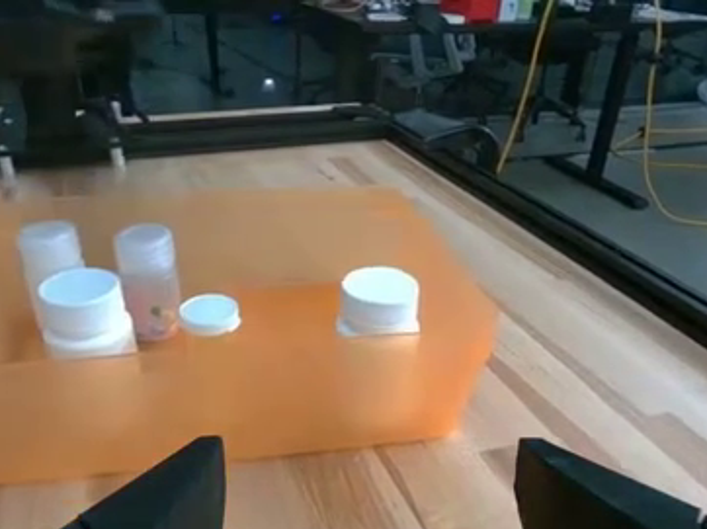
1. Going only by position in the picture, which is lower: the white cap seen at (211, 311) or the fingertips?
The fingertips are lower in the picture.
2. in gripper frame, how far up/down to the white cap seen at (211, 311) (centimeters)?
It's 2.4cm down in the gripper's frame.
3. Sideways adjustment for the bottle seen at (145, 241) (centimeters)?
10.4cm left or so.
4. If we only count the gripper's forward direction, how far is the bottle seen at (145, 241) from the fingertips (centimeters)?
Roughly 24.2cm ahead of the tips.
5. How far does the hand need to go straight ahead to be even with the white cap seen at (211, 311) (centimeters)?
17.1cm.
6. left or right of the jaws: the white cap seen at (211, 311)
That's left.
